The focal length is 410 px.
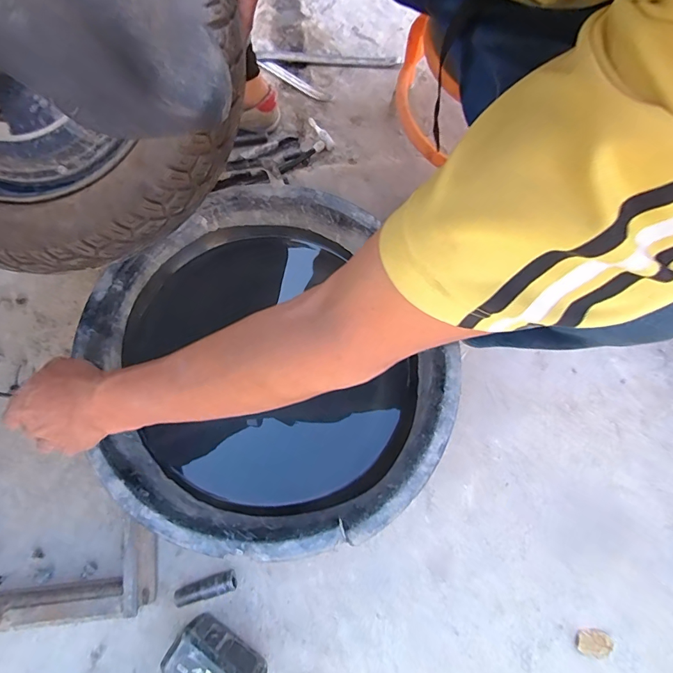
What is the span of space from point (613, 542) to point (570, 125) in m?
0.632

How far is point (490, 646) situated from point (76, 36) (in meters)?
0.725

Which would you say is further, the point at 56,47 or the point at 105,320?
the point at 105,320

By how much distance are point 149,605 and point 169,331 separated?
1.222ft

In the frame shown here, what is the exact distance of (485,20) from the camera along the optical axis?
35.7 cm

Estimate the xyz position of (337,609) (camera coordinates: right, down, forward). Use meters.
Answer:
(0.001, 0.367, 0.553)

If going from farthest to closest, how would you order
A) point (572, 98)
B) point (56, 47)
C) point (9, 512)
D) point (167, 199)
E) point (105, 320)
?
point (9, 512)
point (105, 320)
point (167, 199)
point (56, 47)
point (572, 98)

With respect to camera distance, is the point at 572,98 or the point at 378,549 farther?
the point at 378,549

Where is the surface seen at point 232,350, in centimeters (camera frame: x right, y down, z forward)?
(-7.1, 1.0, 27.9)

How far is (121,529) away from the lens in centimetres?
57.6

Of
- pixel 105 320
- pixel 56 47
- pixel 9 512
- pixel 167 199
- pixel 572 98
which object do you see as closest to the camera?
pixel 572 98

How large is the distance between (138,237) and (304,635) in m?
0.534

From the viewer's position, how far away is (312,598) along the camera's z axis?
1.827 ft

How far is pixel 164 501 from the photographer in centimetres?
46.5

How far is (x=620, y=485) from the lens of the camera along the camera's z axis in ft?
1.933

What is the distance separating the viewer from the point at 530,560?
566 millimetres

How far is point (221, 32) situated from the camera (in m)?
0.352

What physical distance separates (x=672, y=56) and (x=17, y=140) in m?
0.454

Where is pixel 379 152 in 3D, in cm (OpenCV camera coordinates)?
(7.9, -34.2, 76.4)

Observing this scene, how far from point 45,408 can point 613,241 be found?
0.446m

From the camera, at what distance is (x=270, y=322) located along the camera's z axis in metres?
0.280

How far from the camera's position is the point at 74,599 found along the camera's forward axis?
1.737 feet

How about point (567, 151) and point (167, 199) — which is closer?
point (567, 151)
